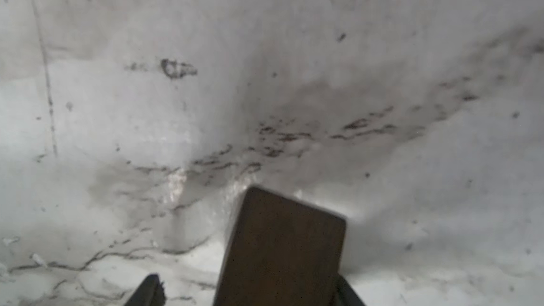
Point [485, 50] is 0.0cm above the work surface.
